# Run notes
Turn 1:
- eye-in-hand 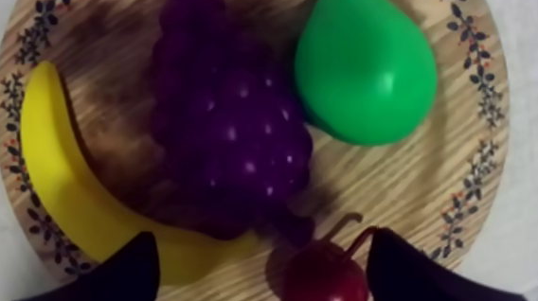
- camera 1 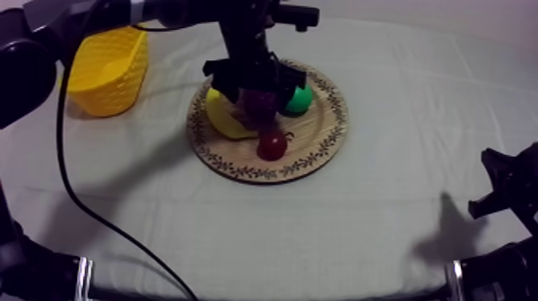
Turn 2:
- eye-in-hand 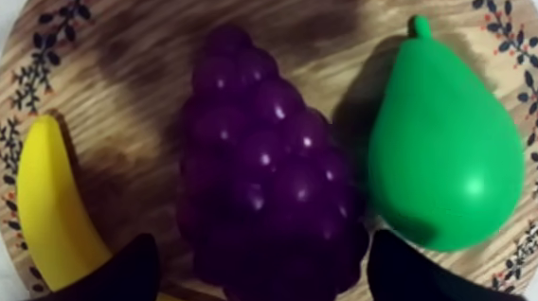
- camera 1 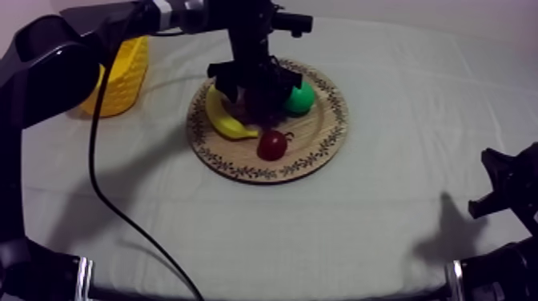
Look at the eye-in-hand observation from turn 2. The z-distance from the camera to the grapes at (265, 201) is 12.2 centimetres.
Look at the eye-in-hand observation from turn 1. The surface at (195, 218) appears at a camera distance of 21.1 centimetres.
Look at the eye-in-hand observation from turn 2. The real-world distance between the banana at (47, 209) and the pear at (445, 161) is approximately 15.4 centimetres.
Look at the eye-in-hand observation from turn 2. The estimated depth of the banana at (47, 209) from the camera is 13.2 centimetres.
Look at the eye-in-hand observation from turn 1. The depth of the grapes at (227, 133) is 15.3 centimetres.
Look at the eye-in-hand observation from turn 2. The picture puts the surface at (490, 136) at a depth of 11.3 centimetres.
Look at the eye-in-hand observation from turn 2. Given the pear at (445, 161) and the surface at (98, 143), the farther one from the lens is the surface at (98, 143).
